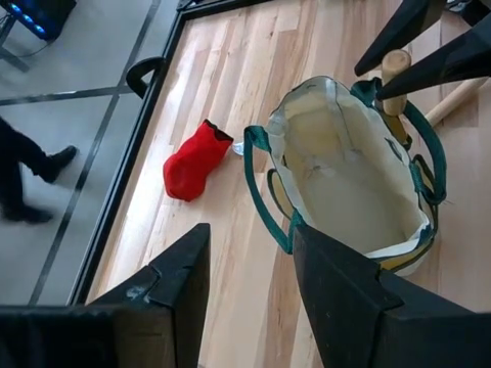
Give the depth of the wooden handle at pixel (397, 60) relative to the camera.
[A] 20.0cm
[B] 13.9cm
Answer: A
Give the depth of the red glove at pixel (192, 163) relative to the camera.
[A] 90.4cm
[B] 51.4cm
Answer: B
Jaw opening for the red glove at pixel (192, 163)?
[A] 6.0cm
[B] 9.9cm
Answer: A
Could you tell me how long the red glove at pixel (192, 163) is in the real world?
[A] 6.0cm
[B] 12.8cm
Answer: B
